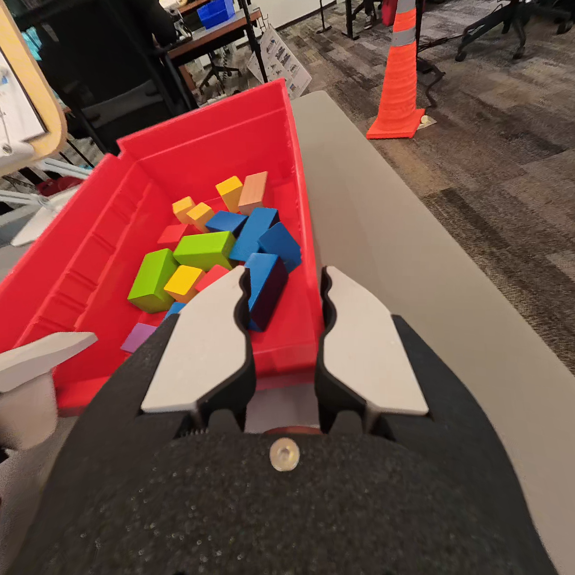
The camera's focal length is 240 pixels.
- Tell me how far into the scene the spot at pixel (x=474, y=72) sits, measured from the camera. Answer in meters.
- Looks like 1.732 m.
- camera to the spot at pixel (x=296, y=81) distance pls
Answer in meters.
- The depth is 1.868 m.
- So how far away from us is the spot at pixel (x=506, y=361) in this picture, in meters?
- The spot at pixel (x=506, y=361) sits about 0.145 m away.
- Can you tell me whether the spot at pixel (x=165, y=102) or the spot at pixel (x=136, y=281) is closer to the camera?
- The spot at pixel (x=136, y=281), by the look of it.
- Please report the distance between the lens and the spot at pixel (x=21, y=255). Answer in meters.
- It's 0.438 m away.
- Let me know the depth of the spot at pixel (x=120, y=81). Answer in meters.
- Its depth is about 1.157 m.
